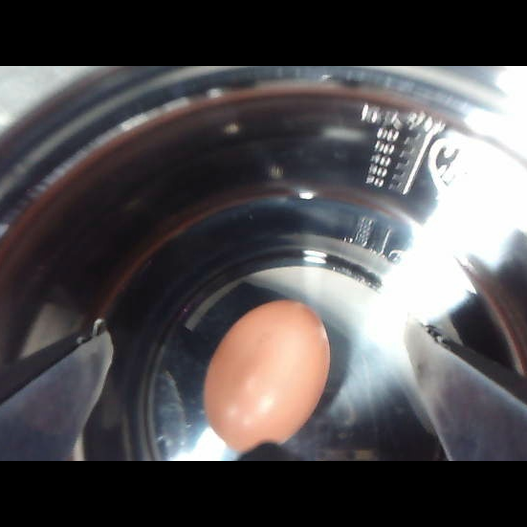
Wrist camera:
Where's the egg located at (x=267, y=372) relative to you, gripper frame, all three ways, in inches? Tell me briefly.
Approximately 0.1 inches to the right, 0.8 inches down and 0.3 inches forward.
